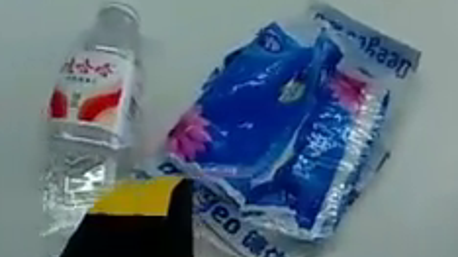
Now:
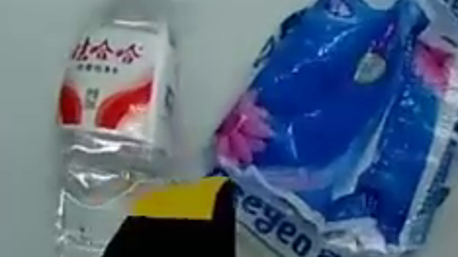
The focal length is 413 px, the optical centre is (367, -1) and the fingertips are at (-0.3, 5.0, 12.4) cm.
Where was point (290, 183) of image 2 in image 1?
[223, 174]
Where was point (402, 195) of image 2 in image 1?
[316, 193]
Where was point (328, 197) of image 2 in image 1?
[249, 183]
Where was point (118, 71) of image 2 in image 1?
[96, 82]
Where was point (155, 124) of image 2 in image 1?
[122, 124]
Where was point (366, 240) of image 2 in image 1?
[282, 223]
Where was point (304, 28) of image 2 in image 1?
[242, 61]
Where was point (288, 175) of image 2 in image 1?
[222, 170]
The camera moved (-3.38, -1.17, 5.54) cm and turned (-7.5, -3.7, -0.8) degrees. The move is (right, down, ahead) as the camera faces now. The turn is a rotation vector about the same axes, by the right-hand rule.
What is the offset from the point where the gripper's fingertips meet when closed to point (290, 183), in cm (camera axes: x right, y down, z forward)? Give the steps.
Same point in image 1: (223, 174)
Lens distortion: too large to triangulate
Depth by eye ≈ 16.2 cm
Right of the camera ≈ -3.3 cm
Down from the camera ≈ 7.8 cm
From the fingertips = (right, down, depth) - fingertips = (-3.3, 7.8, 16.2) - (-0.3, 5.0, 12.4) = (-3.0, 2.8, 3.8) cm
Between the fingers? no
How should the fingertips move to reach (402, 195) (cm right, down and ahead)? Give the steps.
Same point in image 1: (316, 193)
Lens distortion: large, but it mostly cancels out here
Without the rotation = (316, 193) rotated by (7.5, 3.7, 0.8) degrees = (343, 129)
Shift in y = 129 - 195 = -66 px
Pixels from centre = 129 - (-1) = 130 px
Depth = (focal length · move down - pixels from centre · move ahead) / shift = (413 · (-1.17) - 130 · 5.54) / (-66) = (-483.21 - 720.2) / (-66) = -1203.41 / (-66) = 18.2 cm
Right of the camera ≈ 1.7 cm
Down from the camera ≈ 9.4 cm
From the fingertips = (right, down, depth) - fingertips = (1.7, 9.4, 18.2) - (-0.3, 5.0, 12.4) = (2.0, 4.4, 5.8) cm
Between the fingers? no
